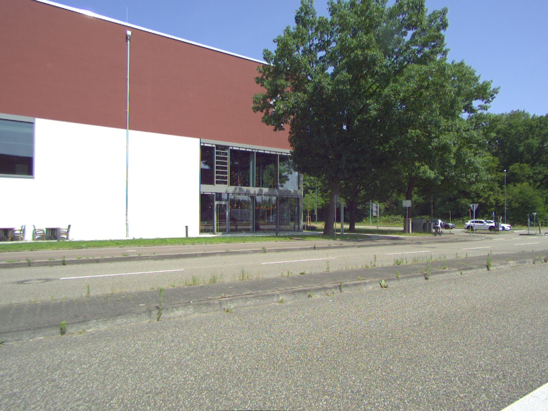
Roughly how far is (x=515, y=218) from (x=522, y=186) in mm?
5901

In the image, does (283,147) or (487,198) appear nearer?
(283,147)

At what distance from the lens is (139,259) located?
11816mm

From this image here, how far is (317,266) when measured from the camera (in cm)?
938

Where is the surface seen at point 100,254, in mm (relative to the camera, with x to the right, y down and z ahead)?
(-6236, 1707, 11782)

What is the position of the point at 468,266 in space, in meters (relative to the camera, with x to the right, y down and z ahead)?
(4.85, 1.46, 8.70)

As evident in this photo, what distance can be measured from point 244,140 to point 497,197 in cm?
6208

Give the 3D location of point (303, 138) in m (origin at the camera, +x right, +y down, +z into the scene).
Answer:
(1.90, -4.22, 22.16)

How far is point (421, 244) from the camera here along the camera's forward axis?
18363 mm

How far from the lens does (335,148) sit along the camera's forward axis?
2197cm

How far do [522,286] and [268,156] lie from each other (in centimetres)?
2791

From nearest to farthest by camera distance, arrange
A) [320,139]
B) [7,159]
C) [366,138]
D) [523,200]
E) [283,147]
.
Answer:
[320,139] < [366,138] < [283,147] < [7,159] < [523,200]

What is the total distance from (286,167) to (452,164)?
18.0 m

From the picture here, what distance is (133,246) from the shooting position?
14448 mm

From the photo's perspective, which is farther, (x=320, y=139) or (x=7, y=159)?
(x=7, y=159)

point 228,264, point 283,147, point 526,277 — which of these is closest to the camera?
point 526,277

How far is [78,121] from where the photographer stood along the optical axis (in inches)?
840

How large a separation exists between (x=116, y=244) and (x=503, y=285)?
45.7 feet

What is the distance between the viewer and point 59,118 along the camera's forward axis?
20.7 meters

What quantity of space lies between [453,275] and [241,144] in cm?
2217

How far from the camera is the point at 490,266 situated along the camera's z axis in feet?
30.0

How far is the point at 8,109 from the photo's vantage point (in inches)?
758

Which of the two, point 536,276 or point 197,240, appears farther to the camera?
point 197,240
